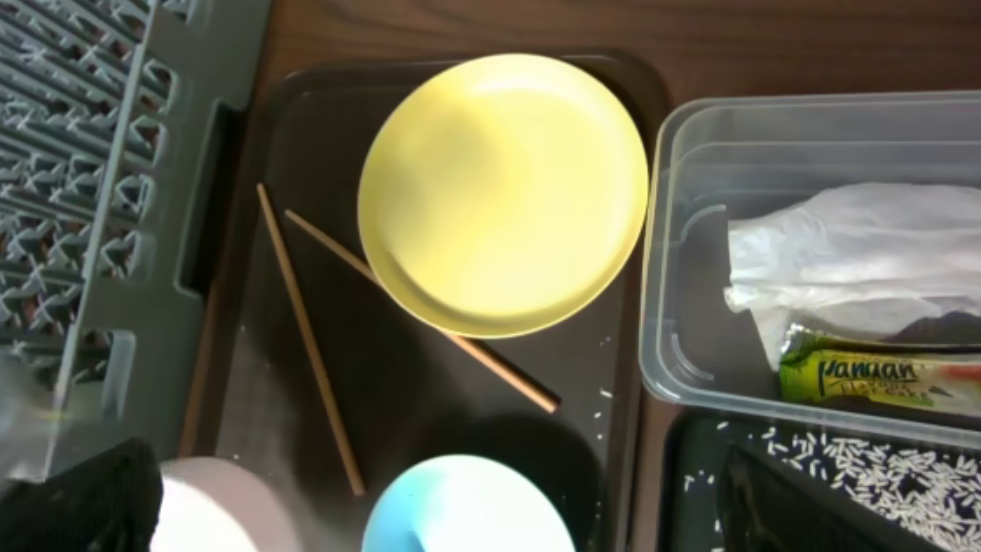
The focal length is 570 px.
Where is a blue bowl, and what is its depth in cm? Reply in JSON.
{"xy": [465, 538], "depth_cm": 34.0}
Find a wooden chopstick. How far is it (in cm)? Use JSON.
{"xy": [465, 345], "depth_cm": 36.2}
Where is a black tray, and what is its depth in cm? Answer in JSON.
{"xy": [426, 406], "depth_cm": 36.6}
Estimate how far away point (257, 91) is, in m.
0.460
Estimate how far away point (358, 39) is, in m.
0.436
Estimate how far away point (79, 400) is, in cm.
36.0
